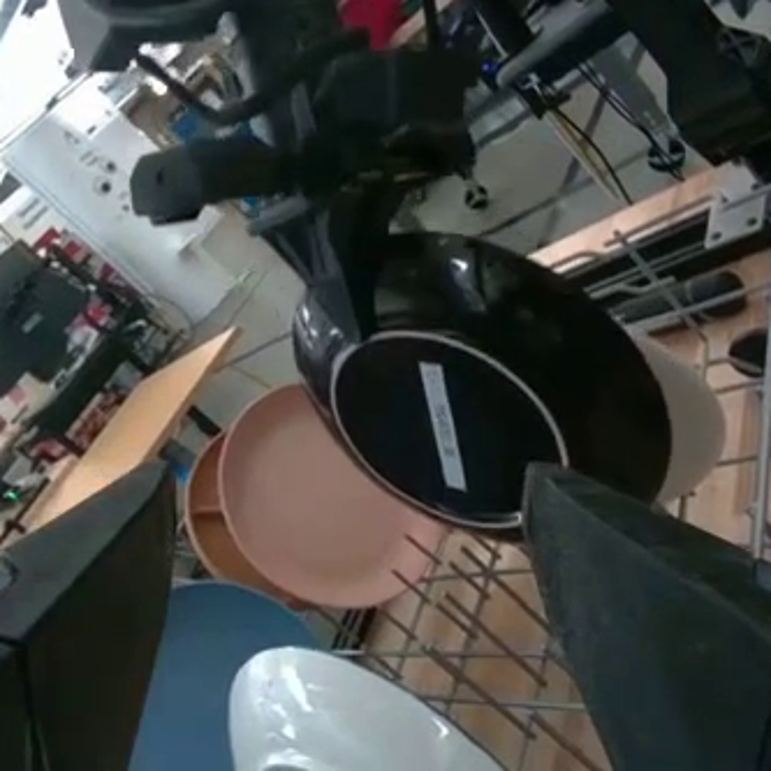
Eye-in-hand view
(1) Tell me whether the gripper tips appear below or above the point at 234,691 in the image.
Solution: above
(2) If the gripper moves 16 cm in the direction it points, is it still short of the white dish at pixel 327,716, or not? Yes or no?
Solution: no
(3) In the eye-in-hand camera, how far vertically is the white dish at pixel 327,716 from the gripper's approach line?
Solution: 17.3 cm down
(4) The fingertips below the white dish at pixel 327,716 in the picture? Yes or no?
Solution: no
